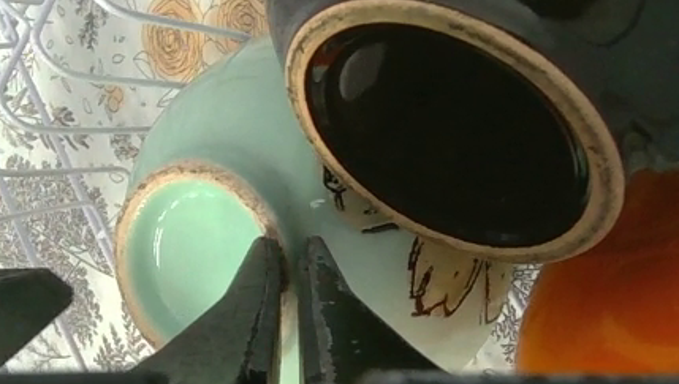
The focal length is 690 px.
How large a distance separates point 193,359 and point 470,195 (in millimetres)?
50

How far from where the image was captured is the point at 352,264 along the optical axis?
0.487 ft

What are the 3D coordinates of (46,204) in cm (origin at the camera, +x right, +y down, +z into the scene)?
(-16.2, 0.7, 36.9)

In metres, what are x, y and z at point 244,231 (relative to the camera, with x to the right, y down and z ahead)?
(-0.021, 0.009, 0.150)

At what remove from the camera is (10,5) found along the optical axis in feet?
1.107

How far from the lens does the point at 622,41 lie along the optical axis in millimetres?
81

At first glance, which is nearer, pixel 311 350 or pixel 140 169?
pixel 311 350

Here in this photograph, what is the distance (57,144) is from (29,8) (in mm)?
72

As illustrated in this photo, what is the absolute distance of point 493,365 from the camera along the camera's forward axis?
0.224 metres

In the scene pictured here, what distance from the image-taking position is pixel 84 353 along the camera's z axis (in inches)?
14.69

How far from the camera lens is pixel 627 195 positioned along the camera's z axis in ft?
0.303

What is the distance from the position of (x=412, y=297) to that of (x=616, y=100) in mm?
81

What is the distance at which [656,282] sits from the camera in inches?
4.82

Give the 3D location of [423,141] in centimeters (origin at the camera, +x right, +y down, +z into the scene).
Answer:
(1.3, -0.8, 10.6)

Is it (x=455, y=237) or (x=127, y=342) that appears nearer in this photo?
(x=455, y=237)

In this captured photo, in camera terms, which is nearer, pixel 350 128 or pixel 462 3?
pixel 462 3

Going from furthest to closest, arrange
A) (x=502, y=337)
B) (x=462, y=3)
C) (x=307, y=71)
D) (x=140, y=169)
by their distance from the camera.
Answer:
(x=502, y=337), (x=140, y=169), (x=307, y=71), (x=462, y=3)

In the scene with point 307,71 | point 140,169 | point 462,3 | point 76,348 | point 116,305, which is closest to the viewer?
point 462,3

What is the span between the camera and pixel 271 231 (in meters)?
0.145

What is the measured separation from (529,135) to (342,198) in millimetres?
59

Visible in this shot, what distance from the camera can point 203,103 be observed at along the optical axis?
0.171m

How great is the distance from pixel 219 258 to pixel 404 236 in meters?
0.043
